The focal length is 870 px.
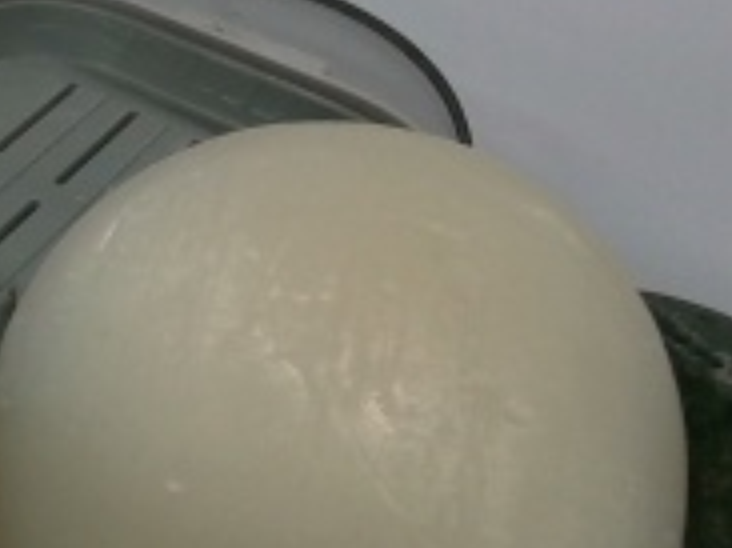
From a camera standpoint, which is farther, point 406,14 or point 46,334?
point 406,14

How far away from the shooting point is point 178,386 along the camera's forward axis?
74 mm

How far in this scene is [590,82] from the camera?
0.218 m

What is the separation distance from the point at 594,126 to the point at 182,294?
0.156m

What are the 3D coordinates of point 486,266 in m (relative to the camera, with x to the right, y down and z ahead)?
(0.011, -0.001, 0.082)

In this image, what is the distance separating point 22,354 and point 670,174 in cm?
16.4

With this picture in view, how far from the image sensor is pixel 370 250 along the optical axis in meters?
0.080

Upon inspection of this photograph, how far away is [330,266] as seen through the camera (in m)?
0.078

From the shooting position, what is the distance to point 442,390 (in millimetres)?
76

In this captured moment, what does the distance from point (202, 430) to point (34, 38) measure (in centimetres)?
14.3

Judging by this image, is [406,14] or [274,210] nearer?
[274,210]

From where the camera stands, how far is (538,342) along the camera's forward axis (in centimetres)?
8.1

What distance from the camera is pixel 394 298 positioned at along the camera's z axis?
0.078 metres

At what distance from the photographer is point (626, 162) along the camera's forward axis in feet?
0.682

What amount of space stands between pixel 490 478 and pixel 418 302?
1.6cm

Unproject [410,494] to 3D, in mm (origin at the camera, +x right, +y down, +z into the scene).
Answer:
(3, 18, 73)

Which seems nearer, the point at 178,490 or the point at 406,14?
the point at 178,490

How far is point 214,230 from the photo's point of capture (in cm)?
8.0

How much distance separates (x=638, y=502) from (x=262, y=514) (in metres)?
0.034

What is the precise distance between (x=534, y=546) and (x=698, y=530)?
21mm

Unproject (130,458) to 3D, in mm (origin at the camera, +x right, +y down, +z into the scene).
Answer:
(-20, 16, 73)
